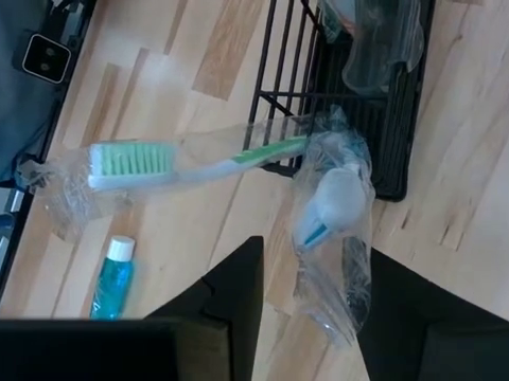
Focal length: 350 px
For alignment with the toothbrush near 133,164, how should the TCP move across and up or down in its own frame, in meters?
left: 0.056 m and up: 0.024 m

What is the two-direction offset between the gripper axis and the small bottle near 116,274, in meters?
left: 0.162 m and down: 0.139 m

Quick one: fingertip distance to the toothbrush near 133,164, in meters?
0.063 m

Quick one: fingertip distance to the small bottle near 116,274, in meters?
0.286 m

